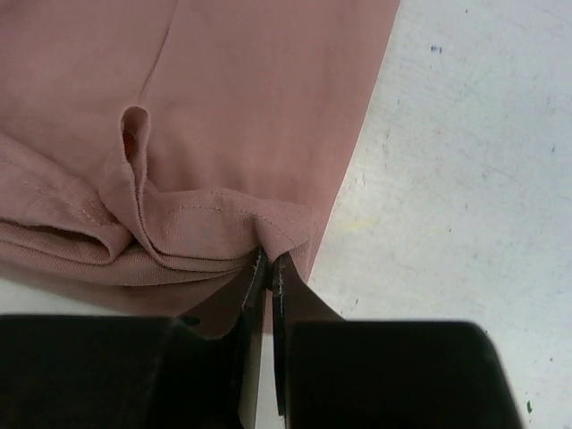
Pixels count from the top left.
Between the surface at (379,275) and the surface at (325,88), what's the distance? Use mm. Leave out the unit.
109
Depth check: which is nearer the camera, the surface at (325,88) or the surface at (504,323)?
surface at (325,88)
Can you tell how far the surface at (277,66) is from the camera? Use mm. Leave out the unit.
179
